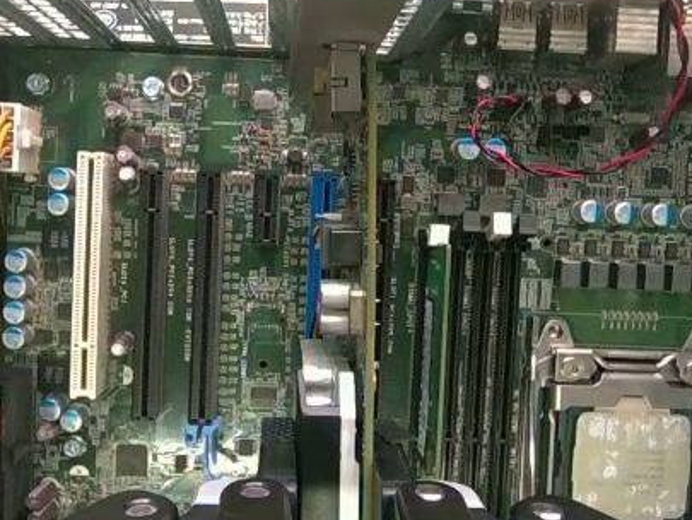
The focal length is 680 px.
Q1. What distance is the spot at pixel (140, 175) from the camera at in millimeters? No need to be exact.
A1. 236mm.

Q2. How distant is the spot at pixel (151, 195) from the spot at pixel (140, 175) in millimeters? No need to be exact.
A2. 8mm.

Q3. Relative to the camera, is the spot at pixel (134, 31) nearer than the spot at pixel (429, 86)?
A3. Yes.

Q4. From the camera, how far is the spot at pixel (151, 195) in millimeters? No need to be exact.
A4. 238mm.

Q5. Depth of the spot at pixel (525, 26) from the viewer in millimeters? No need to be exact.
A5. 231mm.

Q6. What depth does the camera see the spot at pixel (265, 144) at in millimeters? No need to be exact.
A6. 242mm.

Q7. From the spot at pixel (265, 144), how far is the spot at pixel (207, 151) in millimeters? No need to be exact.
A7. 21mm.

Q8. Compute the depth of the spot at pixel (207, 151) in camera coordinates. (Unit: millimeters) No need to be exact.
A8. 241mm.

